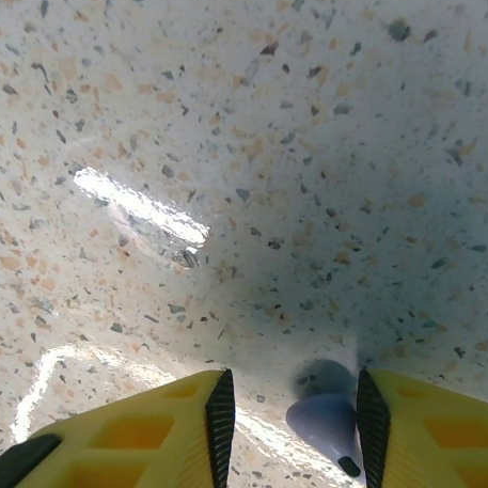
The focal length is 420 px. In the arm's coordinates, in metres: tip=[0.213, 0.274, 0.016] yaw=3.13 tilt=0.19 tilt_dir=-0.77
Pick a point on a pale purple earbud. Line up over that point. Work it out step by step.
Pale purple earbud: at (325, 418)
Spot straight below the gripper: (299, 370)
Error right in the picture ≈ 0.007 m
Error up in the picture ≈ -0.005 m
Picture right, in the arm's axes = (cos(yaw), sin(yaw)) = (cos(3.13), sin(3.13)) = (-1.000, 0.012)
Picture up, in the arm's axes = (-sin(yaw), cos(yaw)) = (-0.012, -1.000)
Move = error right × picture right + error up × picture up = 0.007 × (-1.000, 0.012) + (-0.005) × (-0.012, -1.000) = (-0.007, 0.005) m
New position = tip + move = (0.213, 0.274) + (-0.007, 0.005) = (0.206, 0.279) m
Distance to move = √((-0.007)² + 0.005²) = 0.009 m
Already lined up (within 0.02 m)? 0.009 < 0.02, so yes
